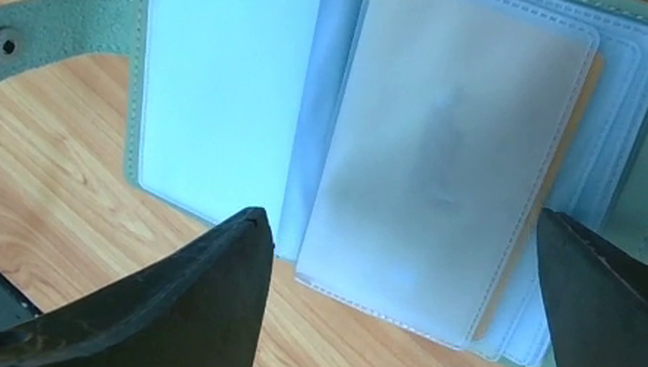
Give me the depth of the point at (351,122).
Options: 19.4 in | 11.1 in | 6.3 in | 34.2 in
6.3 in
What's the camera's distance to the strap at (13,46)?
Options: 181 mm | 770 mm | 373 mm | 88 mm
181 mm
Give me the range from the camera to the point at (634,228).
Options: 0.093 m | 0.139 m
0.139 m
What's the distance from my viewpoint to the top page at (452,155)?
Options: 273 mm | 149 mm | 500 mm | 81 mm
149 mm
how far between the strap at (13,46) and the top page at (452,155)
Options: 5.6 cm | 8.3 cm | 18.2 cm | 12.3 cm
12.3 cm
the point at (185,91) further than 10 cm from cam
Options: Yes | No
Yes
